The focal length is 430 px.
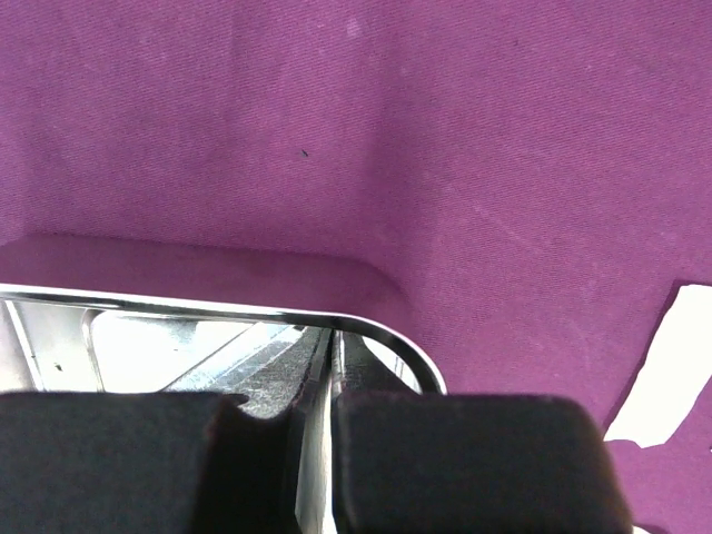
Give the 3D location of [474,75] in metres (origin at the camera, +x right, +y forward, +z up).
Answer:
(0.032, 0.113, 0.050)

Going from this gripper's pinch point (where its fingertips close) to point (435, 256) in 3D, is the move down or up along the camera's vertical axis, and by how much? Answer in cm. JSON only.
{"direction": "up", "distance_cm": 2.2}

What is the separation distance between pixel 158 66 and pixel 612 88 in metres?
0.121

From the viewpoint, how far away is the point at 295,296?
108 mm

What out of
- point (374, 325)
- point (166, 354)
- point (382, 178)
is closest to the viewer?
point (374, 325)

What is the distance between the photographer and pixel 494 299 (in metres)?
0.144

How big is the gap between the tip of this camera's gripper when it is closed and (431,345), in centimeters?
3.6

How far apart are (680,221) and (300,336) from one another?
117 millimetres

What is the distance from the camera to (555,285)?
0.140 metres

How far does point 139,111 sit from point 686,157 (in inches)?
6.09

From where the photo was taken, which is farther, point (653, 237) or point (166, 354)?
point (166, 354)

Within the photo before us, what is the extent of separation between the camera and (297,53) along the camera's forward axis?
0.113 metres

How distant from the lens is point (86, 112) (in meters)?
0.123

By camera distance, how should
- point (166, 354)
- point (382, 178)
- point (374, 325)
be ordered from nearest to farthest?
1. point (374, 325)
2. point (382, 178)
3. point (166, 354)

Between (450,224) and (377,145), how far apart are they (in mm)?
33

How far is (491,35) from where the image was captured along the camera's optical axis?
109mm

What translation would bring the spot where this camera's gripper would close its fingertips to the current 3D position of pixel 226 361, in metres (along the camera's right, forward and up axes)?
(-0.042, 0.015, -0.017)

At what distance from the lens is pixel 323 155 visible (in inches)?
4.92

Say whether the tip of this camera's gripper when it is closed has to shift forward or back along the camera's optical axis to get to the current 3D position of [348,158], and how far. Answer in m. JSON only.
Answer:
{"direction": "back", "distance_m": 0.024}

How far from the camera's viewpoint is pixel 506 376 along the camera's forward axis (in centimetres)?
15.8

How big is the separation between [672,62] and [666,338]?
8.8cm

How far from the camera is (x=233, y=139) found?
12.4 centimetres

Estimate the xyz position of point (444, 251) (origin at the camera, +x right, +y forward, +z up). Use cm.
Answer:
(2.9, 13.7, 0.4)

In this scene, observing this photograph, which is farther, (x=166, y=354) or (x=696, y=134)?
(x=166, y=354)

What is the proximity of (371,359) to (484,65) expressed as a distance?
0.081 m

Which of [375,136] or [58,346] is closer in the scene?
[375,136]

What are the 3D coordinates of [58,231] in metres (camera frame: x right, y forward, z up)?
(-0.097, 0.141, 0.011)
